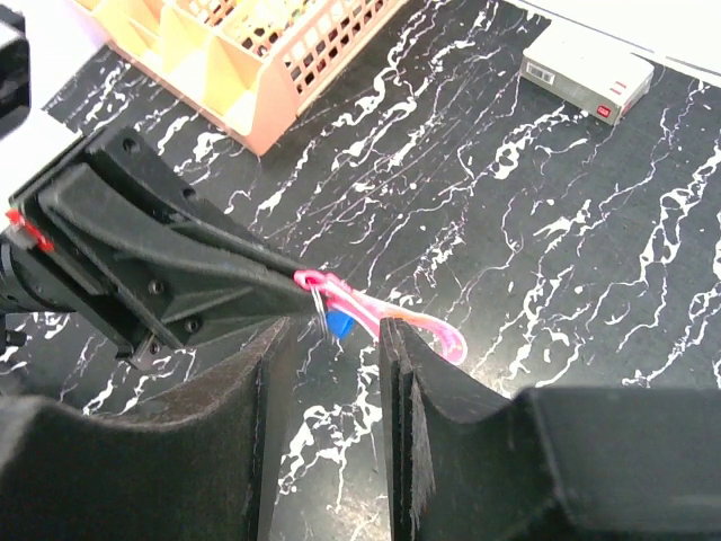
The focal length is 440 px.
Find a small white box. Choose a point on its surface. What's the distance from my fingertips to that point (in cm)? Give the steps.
Where the fingertips would meet: at (337, 324), depth ≈ 14.9 cm
Small white box: at (587, 70), depth ≈ 43.0 cm
Ahead = object depth − fingertip depth = 43.0 − 14.9 = 28.1 cm
Right of the fingertips ≈ 23.0 cm
Down from the fingertips ≈ -21.7 cm
Straight-line distance = √(ahead² + right² + down²) = √(28.1² + 23.0² + (-21.7)²) = 42.3 cm
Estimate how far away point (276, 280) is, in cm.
20.4
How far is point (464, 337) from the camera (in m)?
0.406
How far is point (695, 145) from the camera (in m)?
0.421
